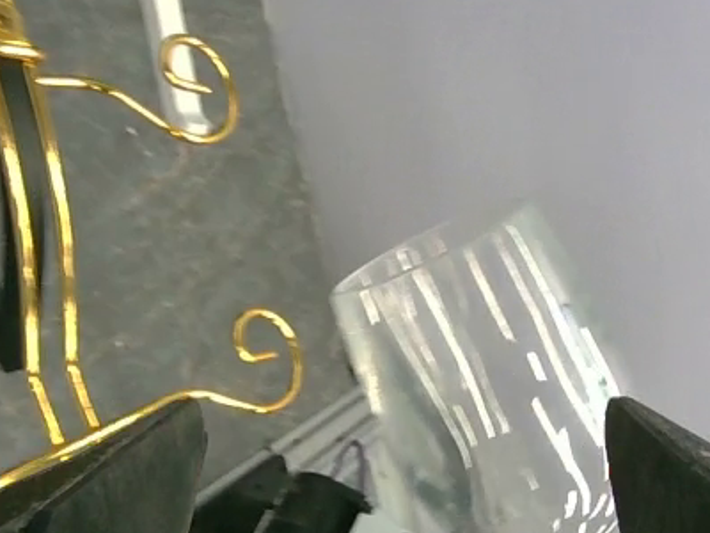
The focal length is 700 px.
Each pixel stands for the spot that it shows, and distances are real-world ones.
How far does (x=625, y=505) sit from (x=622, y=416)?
17 millimetres

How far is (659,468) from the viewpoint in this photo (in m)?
0.107

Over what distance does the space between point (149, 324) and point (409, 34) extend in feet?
1.356

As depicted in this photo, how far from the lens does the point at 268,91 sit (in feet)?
2.595

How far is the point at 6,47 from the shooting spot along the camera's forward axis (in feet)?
0.712

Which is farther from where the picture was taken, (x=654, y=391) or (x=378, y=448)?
(x=378, y=448)

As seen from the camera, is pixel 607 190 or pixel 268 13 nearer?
pixel 607 190

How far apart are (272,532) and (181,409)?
457 millimetres

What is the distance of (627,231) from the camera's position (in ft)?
2.282

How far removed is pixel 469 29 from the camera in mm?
734

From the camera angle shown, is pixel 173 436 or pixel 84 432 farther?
pixel 84 432

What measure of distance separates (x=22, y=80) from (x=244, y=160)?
20.57 inches

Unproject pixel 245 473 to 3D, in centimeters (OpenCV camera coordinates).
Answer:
(-10.7, 20.3, 67.6)

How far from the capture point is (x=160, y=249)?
633 millimetres

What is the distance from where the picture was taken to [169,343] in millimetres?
625

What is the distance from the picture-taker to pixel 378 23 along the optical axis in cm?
78.3

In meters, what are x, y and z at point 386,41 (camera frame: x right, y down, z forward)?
(0.036, -0.247, 0.783)

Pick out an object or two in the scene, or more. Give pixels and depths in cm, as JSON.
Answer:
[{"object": "gold curls", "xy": [267, 357], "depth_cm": 69.4}]
